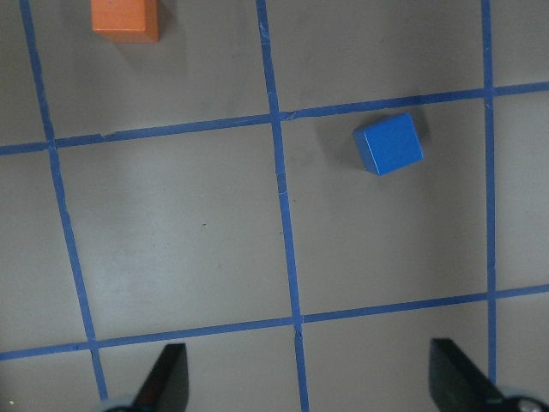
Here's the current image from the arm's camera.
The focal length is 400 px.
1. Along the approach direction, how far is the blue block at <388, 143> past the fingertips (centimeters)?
About 24.8 cm
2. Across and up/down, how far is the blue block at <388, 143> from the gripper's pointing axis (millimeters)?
Right by 98 mm / up by 93 mm
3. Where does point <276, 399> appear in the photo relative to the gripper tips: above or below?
Below
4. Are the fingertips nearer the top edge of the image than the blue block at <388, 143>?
No
